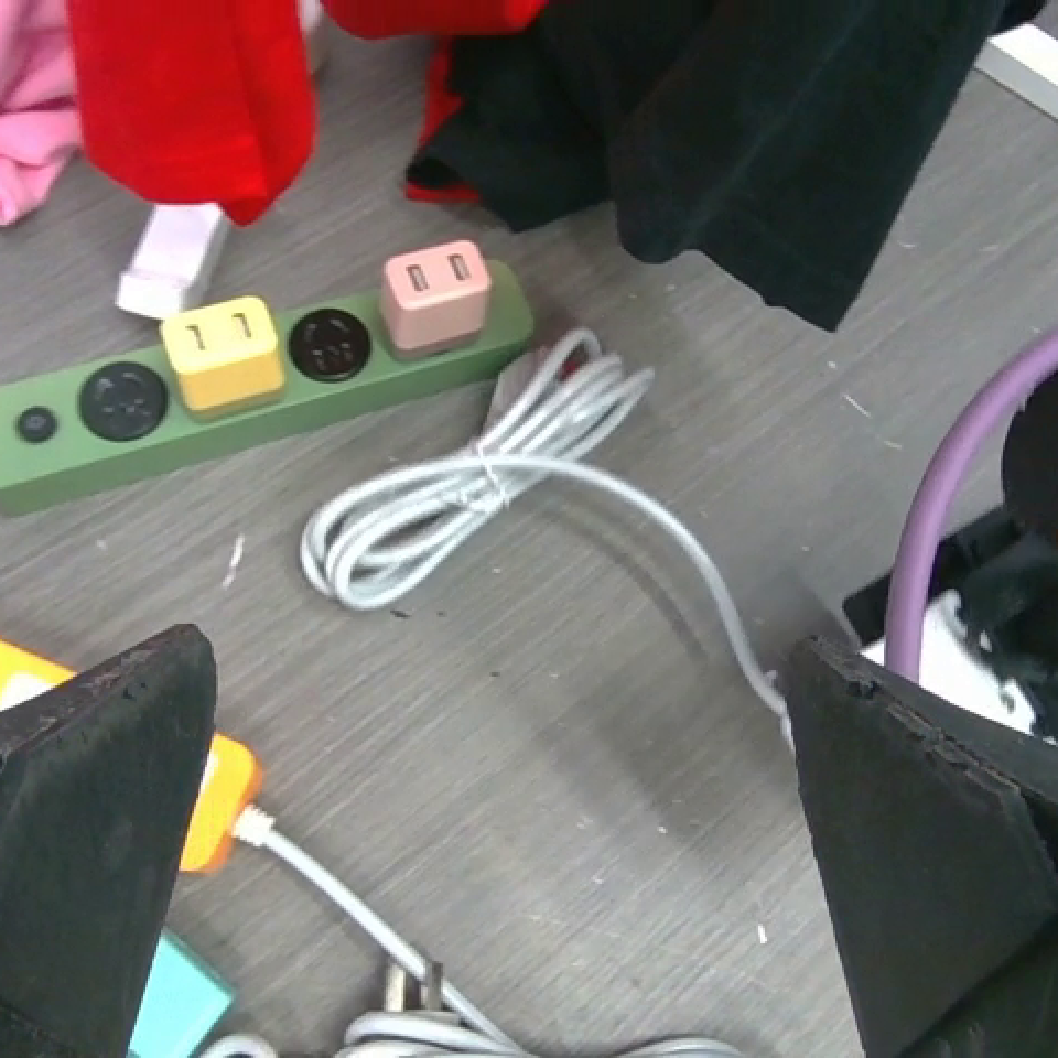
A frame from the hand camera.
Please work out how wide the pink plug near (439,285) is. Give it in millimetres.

44 millimetres

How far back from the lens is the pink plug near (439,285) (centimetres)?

38.0 centimetres

